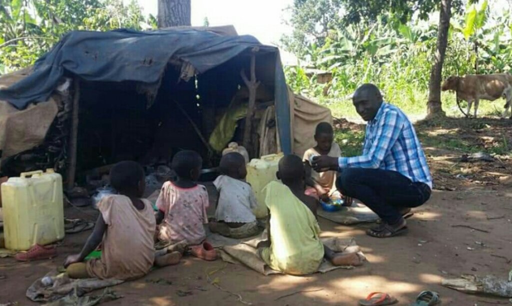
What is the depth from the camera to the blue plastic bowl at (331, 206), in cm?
540.6
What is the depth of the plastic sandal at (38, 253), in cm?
409.0
